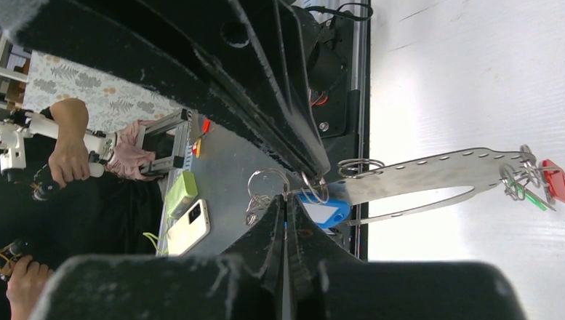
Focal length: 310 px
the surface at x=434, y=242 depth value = 12.5 in
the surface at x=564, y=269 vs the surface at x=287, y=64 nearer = the surface at x=287, y=64
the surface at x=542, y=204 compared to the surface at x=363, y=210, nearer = the surface at x=542, y=204
